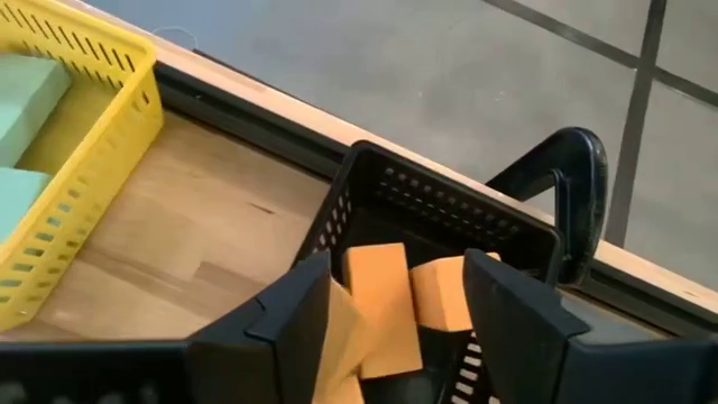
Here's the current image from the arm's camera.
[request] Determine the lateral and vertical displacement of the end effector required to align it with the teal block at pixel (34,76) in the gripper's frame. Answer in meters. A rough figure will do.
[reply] Left by 0.19 m / up by 0.05 m
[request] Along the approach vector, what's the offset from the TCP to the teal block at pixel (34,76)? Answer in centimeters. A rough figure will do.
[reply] Around 11 cm
